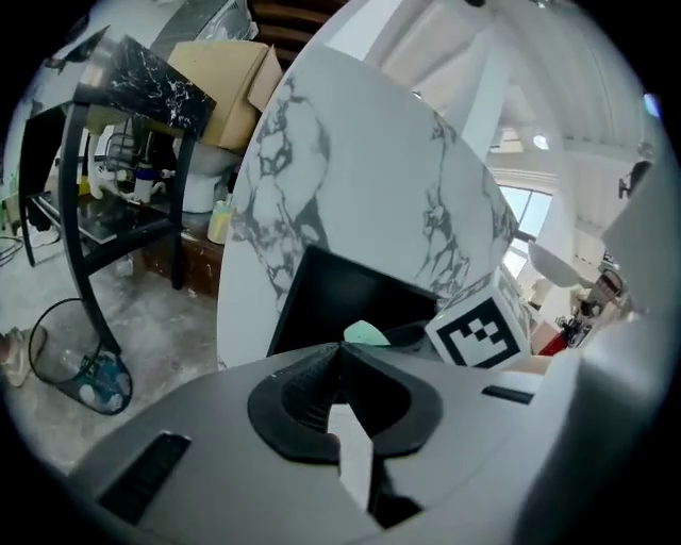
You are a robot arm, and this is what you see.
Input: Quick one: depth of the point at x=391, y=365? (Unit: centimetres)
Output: 7.2
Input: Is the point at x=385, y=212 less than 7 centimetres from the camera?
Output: no
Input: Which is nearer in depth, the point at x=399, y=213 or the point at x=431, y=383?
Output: point at x=431, y=383
